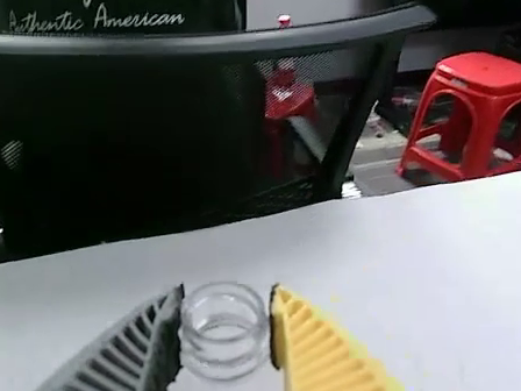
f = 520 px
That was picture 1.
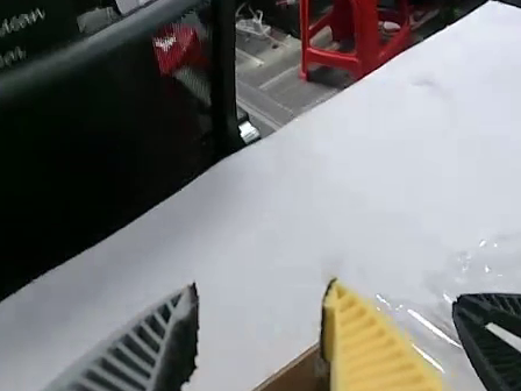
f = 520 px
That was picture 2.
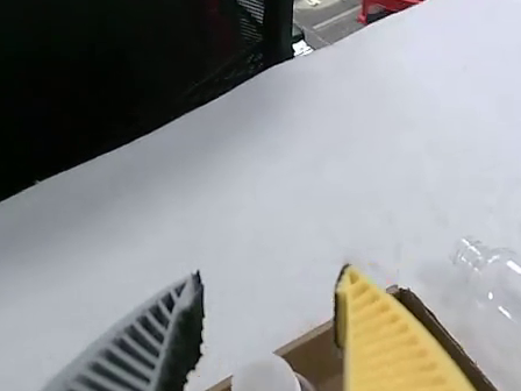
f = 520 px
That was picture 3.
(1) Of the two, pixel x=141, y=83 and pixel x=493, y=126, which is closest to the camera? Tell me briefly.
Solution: The closer one is pixel x=493, y=126.
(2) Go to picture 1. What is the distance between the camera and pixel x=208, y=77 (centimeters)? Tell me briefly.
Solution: Roughly 46.1 cm from the viewpoint.
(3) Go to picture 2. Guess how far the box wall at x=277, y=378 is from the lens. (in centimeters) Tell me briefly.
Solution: The box wall at x=277, y=378 sits about 34.6 cm away.
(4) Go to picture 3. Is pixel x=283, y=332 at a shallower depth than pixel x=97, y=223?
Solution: Yes
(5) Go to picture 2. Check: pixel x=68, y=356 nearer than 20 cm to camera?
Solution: No
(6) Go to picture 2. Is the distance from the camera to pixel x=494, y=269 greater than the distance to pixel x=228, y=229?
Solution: No
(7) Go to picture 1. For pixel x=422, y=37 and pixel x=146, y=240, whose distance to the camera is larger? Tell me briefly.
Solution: Pixel x=422, y=37.
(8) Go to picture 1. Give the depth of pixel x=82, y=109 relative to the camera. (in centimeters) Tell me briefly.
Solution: Around 47.0 cm.
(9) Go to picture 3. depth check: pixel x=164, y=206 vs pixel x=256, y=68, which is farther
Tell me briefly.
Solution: That's pixel x=256, y=68.
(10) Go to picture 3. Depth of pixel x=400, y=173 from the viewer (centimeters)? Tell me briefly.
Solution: It's 38.5 cm away.
